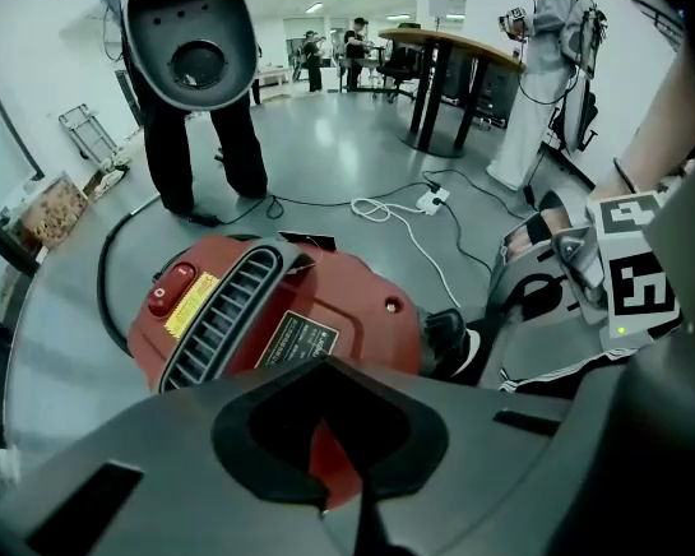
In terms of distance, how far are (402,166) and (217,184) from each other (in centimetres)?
117.1

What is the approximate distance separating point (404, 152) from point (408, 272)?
104.5cm

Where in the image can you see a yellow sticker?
[191, 305]

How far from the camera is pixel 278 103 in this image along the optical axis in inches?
80.66

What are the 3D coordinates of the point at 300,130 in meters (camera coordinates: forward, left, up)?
(1.404, 0.388, 1.305)

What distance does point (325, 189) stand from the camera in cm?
94.0

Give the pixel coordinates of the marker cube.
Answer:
(635, 276)

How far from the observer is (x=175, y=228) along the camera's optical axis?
0.747 meters

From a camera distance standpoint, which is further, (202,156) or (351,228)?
(202,156)

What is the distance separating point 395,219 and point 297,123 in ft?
5.208

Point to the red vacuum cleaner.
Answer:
[287, 321]

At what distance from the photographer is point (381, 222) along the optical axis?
32.76 inches

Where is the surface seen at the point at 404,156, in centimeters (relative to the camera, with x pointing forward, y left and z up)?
(119.4, -41.9, 83.9)

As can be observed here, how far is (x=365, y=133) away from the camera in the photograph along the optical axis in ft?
4.575

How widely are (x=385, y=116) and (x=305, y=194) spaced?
1689mm

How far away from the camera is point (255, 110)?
1920 millimetres

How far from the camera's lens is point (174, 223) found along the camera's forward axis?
76.5cm

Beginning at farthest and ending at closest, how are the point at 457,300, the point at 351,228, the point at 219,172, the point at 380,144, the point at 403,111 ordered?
the point at 403,111, the point at 380,144, the point at 219,172, the point at 351,228, the point at 457,300

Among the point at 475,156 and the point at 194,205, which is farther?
the point at 475,156

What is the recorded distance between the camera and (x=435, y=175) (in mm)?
1088
